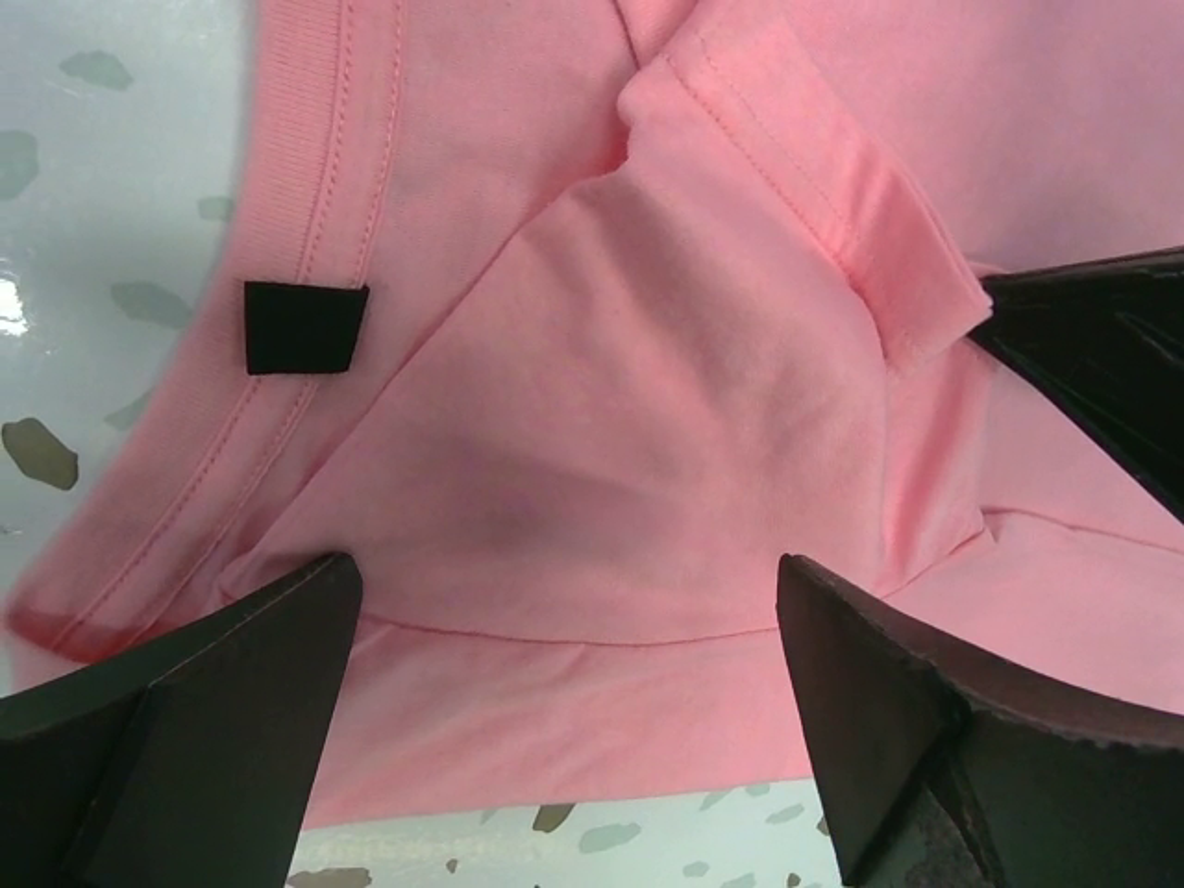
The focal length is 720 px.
Input: Which way along the image's horizontal axis does the small black tag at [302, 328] need to go to meet the pink cloth at [663, 239]? Reply with left or right.
Output: right
Input: Is the 4 cm finger gap too small to fit the small black tag?
Output: no
